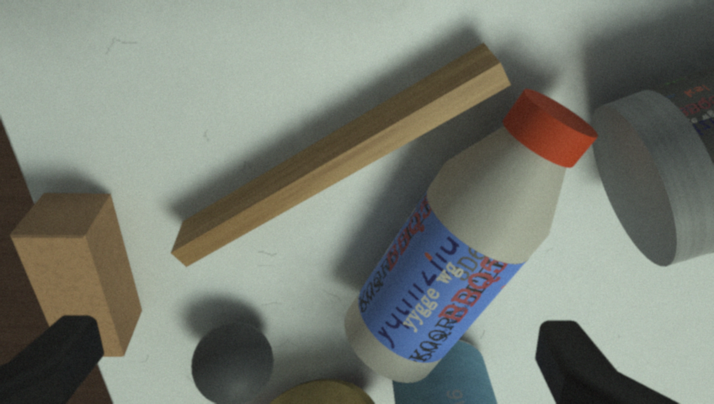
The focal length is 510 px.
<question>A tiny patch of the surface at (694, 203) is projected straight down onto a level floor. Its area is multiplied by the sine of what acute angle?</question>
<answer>68 deg.</answer>
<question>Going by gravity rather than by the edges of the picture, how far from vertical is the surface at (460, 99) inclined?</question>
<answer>90 deg.</answer>
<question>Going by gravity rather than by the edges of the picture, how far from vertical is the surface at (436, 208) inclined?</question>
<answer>17 deg.</answer>
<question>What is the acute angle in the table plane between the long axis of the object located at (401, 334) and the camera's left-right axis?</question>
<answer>64 deg.</answer>
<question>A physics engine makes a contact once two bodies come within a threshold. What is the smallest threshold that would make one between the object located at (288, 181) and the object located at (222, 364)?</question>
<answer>4.7 centimeters.</answer>
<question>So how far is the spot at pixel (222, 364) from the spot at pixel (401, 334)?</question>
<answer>8.6 centimeters.</answer>
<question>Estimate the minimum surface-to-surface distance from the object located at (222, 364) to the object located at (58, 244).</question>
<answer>3.0 centimeters.</answer>
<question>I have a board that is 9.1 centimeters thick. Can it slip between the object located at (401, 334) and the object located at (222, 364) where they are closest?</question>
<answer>No.</answer>
